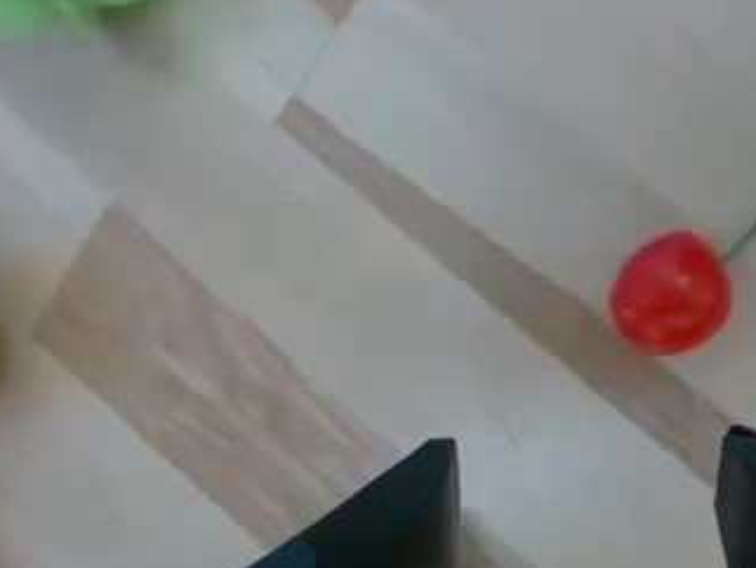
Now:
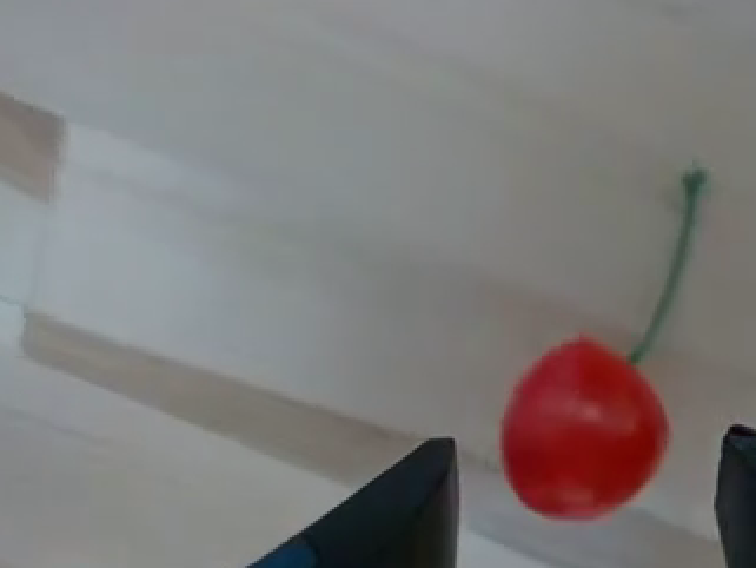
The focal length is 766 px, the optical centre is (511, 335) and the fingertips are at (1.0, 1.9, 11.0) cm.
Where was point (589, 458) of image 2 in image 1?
[677, 303]
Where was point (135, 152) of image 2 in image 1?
[417, 9]
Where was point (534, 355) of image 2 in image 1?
[651, 234]
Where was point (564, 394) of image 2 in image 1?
[666, 265]
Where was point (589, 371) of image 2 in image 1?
[689, 256]
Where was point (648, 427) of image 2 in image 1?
[717, 307]
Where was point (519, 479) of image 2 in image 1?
[619, 306]
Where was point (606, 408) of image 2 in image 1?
[694, 282]
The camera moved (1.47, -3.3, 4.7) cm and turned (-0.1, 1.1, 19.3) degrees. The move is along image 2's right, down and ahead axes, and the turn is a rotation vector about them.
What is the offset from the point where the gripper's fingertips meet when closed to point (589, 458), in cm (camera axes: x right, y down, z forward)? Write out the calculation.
Match in image 1: (677, 303)
Lens distortion: small
With the camera's turn undone = (677, 303) rotated by (0.1, -1.1, -19.3) degrees = (642, 251)
Shift in y = 251 - 458 = -207 px
Pixels from centre = 251 - 335 = -84 px
Depth = (focal length * move down - pixels from centre * move ahead) / shift = (766 * (-3.3) - (-84) * 4.7) / (-207) = (-2527.8 - (-394.8)) / (-207) = -2133 / (-207) = 10.3 cm
Right of the camera = (x - centre x) * depth / focal length = (589 - 511) * 10.3 / 766 = 1.0 cm
Down from the camera = (y - centre y) * depth / focal length = (458 - 335) * 10.3 / 766 = 1.7 cm
From the fingertips = (right, down, depth) - fingertips = (1.0, 1.7, 10.3) - (1.0, 1.9, 11.0) = (0.0, -0.2, -0.7) cm
Would closing now pinch that exact spot? yes
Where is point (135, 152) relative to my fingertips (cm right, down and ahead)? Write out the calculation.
Match in image 1: (417, 9)
Lens distortion: small
With the camera's turn undone = (417, 9) rotated by (0.1, -1.1, -19.3) degrees = (299, 58)
Shift in x = 299 - 135 = 164 px
Pixels from centre = 299 - 511 = -212 px
Depth = (focal length * move right - pixels from centre * move ahead) / shift = (766 * 1.47 - (-212) * 4.7) / 164 = (1126.02 - (-996.4)) / 164 = 2122.42 / 164 = 12.9 cm
Right of the camera ~ -6.5 cm
Down from the camera ~ -3.2 cm
From the fingertips = (right, down, depth) - fingertips = (-6.5, -3.2, 12.9) - (1.0, 1.9, 11.0) = (-7.5, -5.1, 1.9) cm
Would closing now pinch that exact spot? no
